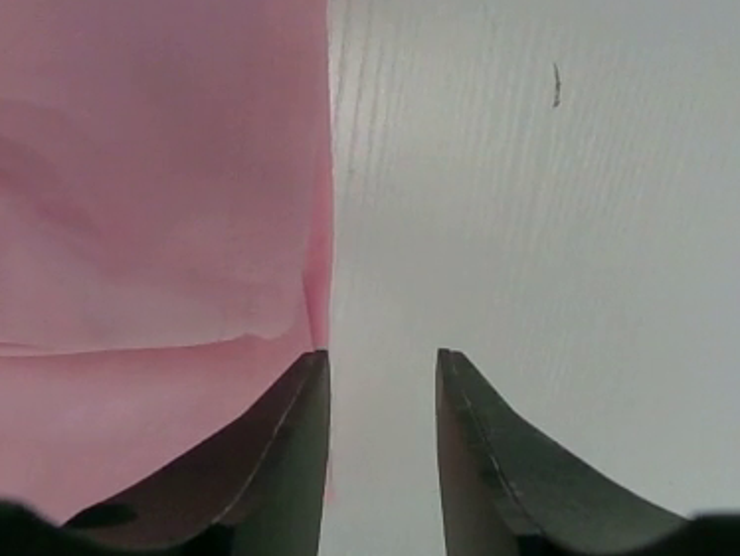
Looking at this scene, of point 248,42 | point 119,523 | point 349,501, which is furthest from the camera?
point 349,501

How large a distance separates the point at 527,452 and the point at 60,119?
0.164 m

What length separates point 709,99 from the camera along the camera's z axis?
263 mm

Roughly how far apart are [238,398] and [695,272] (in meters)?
0.175

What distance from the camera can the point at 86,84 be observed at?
0.207 m

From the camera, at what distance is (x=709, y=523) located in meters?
0.033

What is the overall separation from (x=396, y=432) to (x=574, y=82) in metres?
0.136

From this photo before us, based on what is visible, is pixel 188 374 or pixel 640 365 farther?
pixel 640 365

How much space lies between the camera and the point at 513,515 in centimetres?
7.6

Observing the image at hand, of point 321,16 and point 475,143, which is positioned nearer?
point 321,16

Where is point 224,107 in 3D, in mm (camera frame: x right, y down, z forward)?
(-41, -48, 217)

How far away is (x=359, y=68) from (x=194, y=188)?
6.0cm

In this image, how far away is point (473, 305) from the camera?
0.268 meters

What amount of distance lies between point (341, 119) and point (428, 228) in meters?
0.047

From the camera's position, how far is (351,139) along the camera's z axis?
235mm

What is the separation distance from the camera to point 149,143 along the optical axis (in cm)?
21.5

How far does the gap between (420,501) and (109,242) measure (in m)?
0.154

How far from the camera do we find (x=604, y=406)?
302 mm

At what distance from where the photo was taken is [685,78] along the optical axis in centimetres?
25.8

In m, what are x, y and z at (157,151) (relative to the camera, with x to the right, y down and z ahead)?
(-0.059, -0.035, 0.216)

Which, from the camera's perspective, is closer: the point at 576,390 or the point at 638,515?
the point at 638,515

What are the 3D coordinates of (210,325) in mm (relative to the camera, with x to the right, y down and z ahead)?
(-48, 14, 232)

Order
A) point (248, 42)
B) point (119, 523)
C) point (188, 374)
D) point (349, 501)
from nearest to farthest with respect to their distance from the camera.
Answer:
1. point (119, 523)
2. point (248, 42)
3. point (188, 374)
4. point (349, 501)
